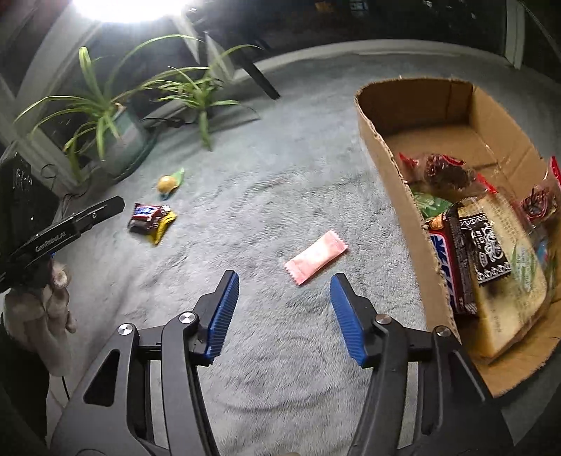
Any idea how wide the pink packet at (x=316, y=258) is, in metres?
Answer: 0.020
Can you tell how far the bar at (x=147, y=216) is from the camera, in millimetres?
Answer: 236
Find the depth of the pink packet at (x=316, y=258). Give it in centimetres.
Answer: 17.0
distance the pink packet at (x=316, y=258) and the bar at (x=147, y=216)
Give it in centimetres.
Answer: 21.0
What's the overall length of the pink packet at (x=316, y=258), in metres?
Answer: 0.051
